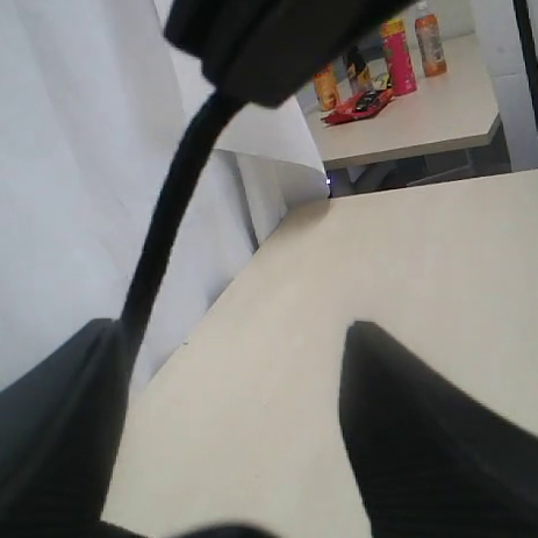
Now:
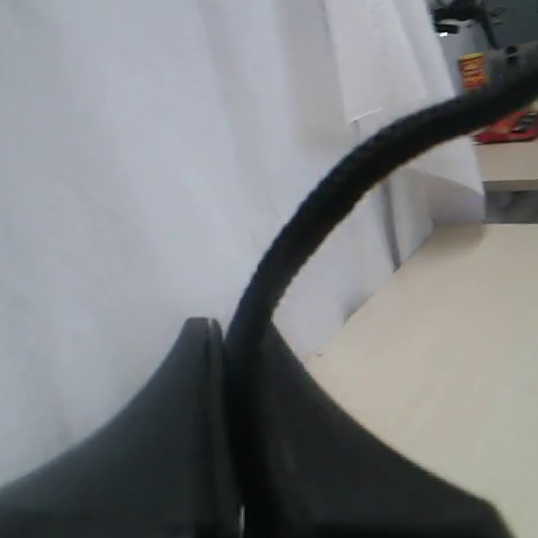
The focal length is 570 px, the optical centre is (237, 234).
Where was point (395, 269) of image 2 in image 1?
[254, 251]
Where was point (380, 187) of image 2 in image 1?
[232, 178]
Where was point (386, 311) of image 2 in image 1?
[246, 292]
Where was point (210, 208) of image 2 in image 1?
[52, 217]
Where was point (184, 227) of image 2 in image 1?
[24, 239]
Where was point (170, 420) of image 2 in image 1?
on the gripper
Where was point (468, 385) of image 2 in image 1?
[314, 347]
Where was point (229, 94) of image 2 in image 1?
[59, 102]
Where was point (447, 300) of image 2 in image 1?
[299, 273]
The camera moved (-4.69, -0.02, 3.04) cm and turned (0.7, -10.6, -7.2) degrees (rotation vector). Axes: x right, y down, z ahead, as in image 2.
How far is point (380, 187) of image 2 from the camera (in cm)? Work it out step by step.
In image 1: (232, 178)
Lens distortion: small
Without the rotation = (232, 178) rotated by (-0.7, 10.6, 7.2) degrees = (345, 191)
Disparity in x = 345 - 380 = -35 px
Pixels from centre = 345 - 237 = 108 px
Depth = (focal length * move right - pixels from centre * move ahead) / disparity = (570 * (-4.69) - 108 * 3.04) / (-35) = (-2673.3 - 328.32) / (-35) = -3001.62 / (-35) = 85.8 cm
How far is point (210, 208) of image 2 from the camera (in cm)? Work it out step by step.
In image 1: (52, 217)
Lens distortion: small
Without the rotation = (52, 217) rotated by (-0.7, 10.6, 7.2) degrees = (166, 209)
Disparity in x = 166 - 210 = -44 px
Pixels from centre = 166 - 237 = -71 px
Depth = (focal length * move right - pixels from centre * move ahead) / disparity = (570 * (-4.69) - (-71) * 3.04) / (-44) = (-2673.3 - (-215.84)) / (-44) = -2457.46 / (-44) = 55.9 cm
